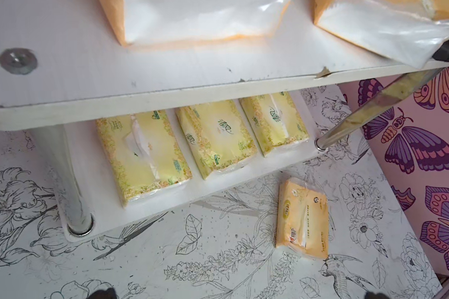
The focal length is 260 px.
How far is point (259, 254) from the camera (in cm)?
48.0
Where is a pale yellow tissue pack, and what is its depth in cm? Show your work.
Location: (137, 138)
Opposite edges: (109, 163), (176, 140)
Size in pixels = sqrt((176 - 109)^2 + (163 - 140)^2) = 71 px
Actual size ≈ 9.0 cm
Distance from the camera = focal length * actual size / size in pixels = 260 * 9.0 / 71 = 33.0 cm
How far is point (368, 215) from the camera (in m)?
0.629
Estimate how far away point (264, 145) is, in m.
0.471
